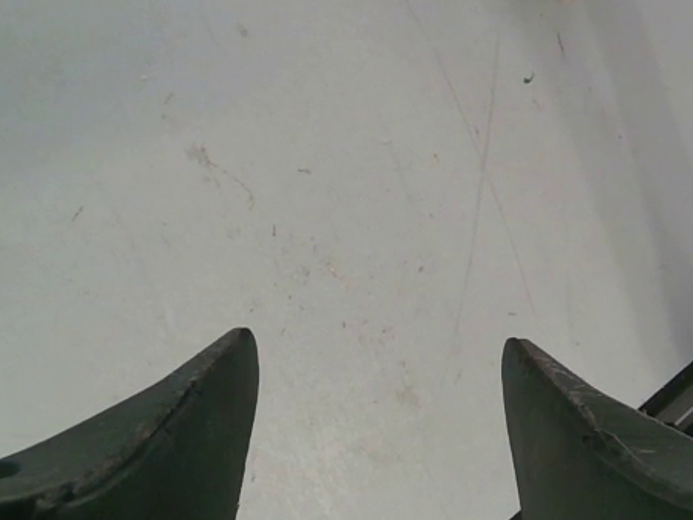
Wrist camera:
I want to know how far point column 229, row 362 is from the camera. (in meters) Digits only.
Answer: 0.125
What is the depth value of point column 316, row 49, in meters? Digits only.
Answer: 0.365
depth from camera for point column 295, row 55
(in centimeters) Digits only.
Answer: 35.7
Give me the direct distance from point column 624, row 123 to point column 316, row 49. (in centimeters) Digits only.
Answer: 26.3
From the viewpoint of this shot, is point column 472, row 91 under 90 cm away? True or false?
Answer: true
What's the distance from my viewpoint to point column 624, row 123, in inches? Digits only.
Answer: 19.4
